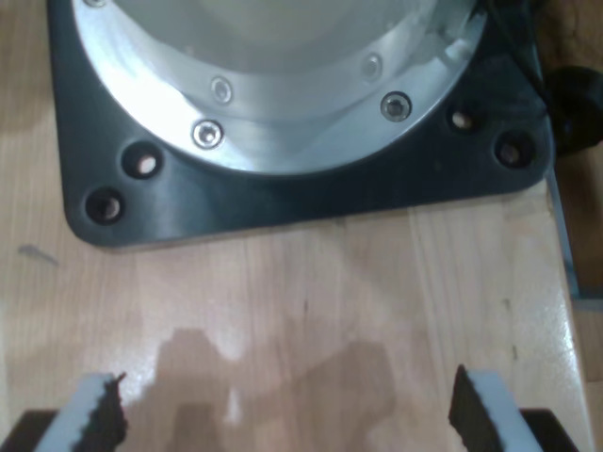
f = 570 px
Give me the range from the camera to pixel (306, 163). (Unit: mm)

159mm from the camera.

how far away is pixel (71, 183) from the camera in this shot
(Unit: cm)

The camera is 17.3cm from pixel (71, 183).

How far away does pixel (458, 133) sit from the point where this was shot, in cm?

That's 17.1cm.

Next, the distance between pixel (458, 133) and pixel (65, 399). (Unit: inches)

Estimated: 5.5in.

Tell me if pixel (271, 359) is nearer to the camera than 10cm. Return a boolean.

false

